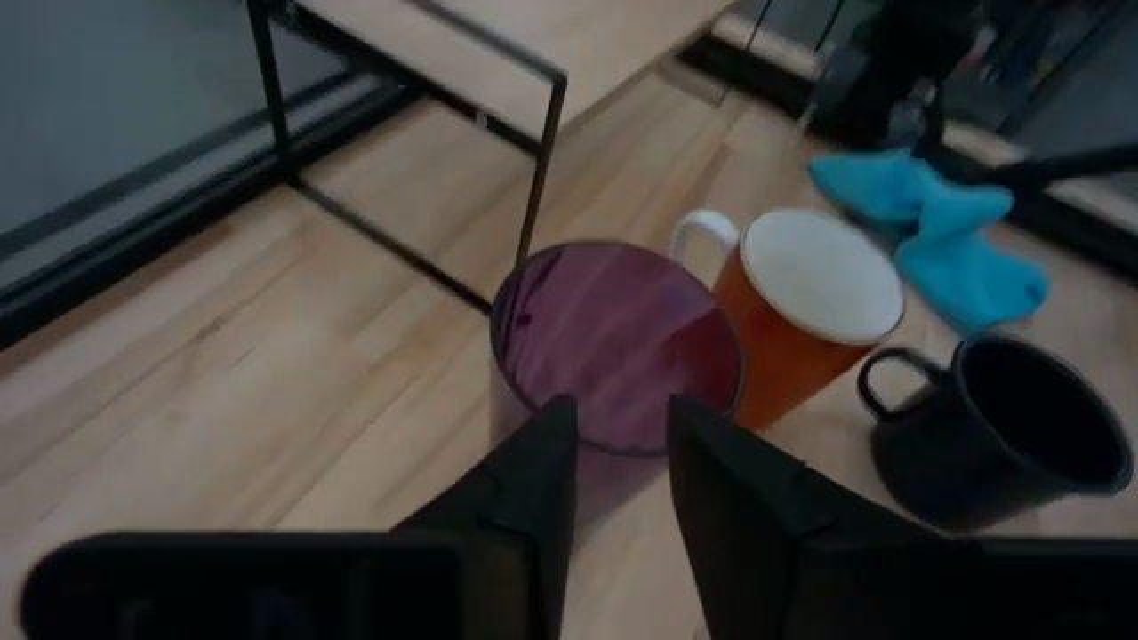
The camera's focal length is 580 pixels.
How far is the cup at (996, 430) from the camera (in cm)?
32.5
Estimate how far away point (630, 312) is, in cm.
23.7
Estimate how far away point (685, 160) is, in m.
0.55
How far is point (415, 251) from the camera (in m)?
0.40
